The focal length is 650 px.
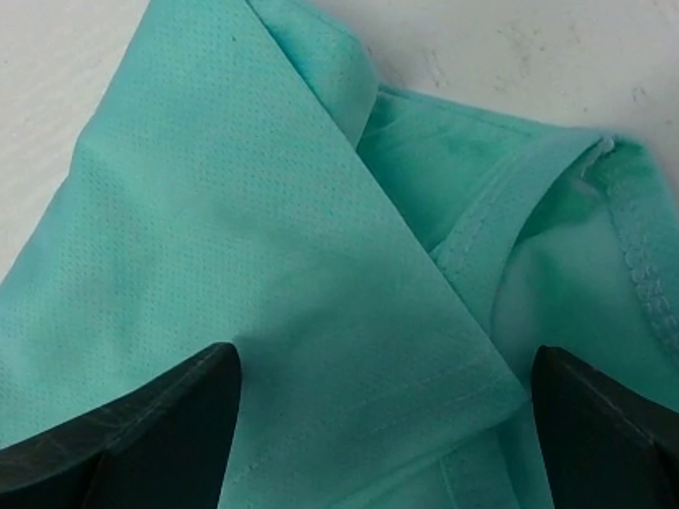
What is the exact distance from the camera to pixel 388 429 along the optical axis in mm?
137

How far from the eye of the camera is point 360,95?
0.457ft

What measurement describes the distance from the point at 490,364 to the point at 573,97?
69 mm

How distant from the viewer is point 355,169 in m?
0.13

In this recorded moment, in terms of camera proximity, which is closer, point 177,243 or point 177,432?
point 177,432

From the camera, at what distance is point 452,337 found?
0.13 m

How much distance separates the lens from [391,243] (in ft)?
0.44

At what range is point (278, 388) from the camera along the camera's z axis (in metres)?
0.14

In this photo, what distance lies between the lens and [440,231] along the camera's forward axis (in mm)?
141

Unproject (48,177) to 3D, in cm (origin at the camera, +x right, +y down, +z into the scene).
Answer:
(-8.1, -2.1, 18.5)

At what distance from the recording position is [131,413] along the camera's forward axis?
102mm

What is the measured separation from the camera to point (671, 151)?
14.6 centimetres

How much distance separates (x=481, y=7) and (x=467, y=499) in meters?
0.12

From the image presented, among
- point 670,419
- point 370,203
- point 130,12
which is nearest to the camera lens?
point 670,419

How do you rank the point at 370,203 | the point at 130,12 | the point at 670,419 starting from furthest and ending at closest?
the point at 130,12 > the point at 370,203 > the point at 670,419

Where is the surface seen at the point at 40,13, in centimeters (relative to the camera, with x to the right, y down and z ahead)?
(-8.4, -6.8, 18.8)

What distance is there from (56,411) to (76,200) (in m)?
0.05

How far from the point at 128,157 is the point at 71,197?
0.02 m

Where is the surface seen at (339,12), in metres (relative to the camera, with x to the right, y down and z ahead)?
(0.000, -0.062, 0.167)

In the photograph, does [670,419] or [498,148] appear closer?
[670,419]

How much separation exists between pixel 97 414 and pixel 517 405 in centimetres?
8.2

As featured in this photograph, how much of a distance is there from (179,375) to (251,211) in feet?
0.12
